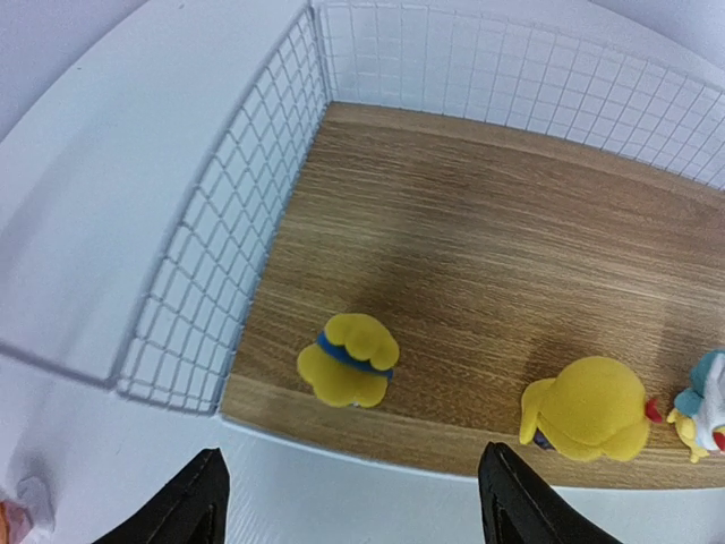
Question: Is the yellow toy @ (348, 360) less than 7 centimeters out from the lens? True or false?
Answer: False.

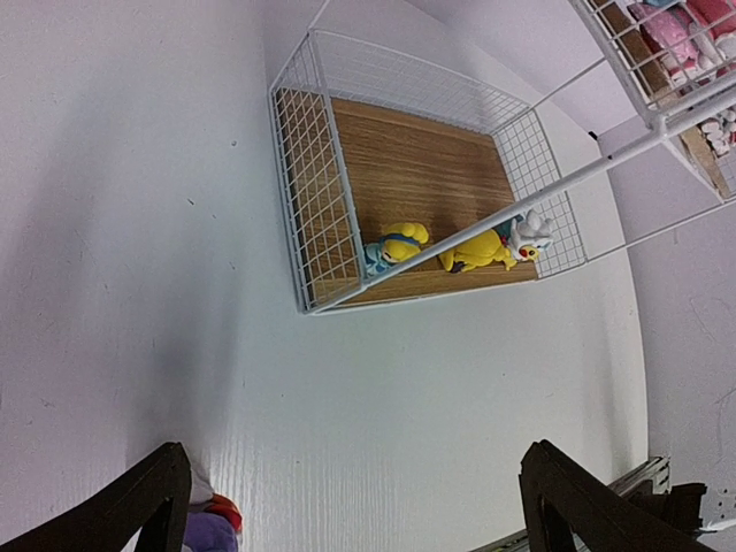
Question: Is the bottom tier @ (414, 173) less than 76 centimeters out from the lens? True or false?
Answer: True.

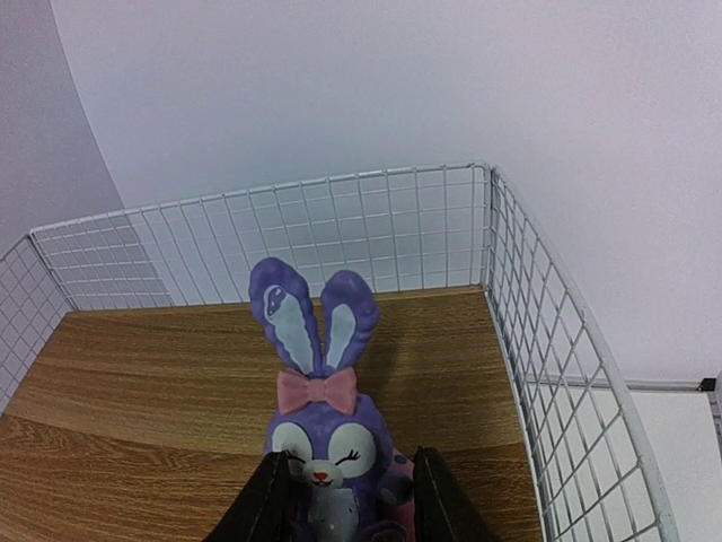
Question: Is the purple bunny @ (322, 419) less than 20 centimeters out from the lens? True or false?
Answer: True.

